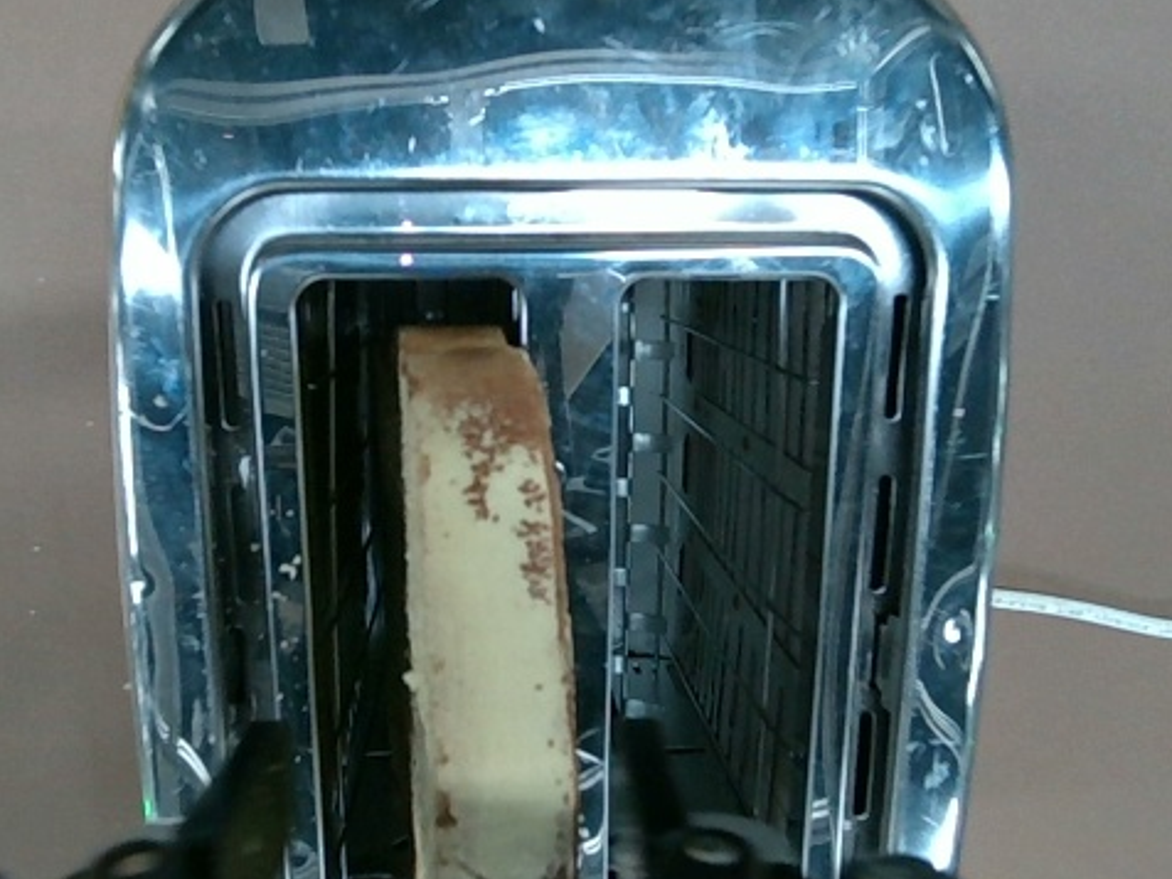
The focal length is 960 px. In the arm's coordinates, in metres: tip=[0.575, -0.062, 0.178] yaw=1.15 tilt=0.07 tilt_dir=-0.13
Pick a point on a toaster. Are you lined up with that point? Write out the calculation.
Toaster: pixel (690, 153)
Spot straight below the gripper: (450, 764)
Error right in the picture ≈ 0.039 m
Error up in the picture ≈ 0.101 m
Picture right, in the arm's axes = (cos(yaw), sin(yaw)) = (cos(1.15), sin(1.15)) = (0.408, 0.913)
Picture up, in the arm's axes = (-sin(yaw), cos(yaw)) = (-0.913, 0.408)
Move = error right · picture right + error up · picture up = 0.039 · (0.408, 0.913) + 0.101 · (-0.913, 0.408) = (-0.076, 0.077) m
New position = tip + move = (0.575, -0.062) + (-0.076, 0.077) = (0.499, 0.015) m
Distance to move = √((-0.076)² + 0.077²) = 0.108 m
Lined up (within 0.02 m)? 0.108 ≥ 0.02, so no
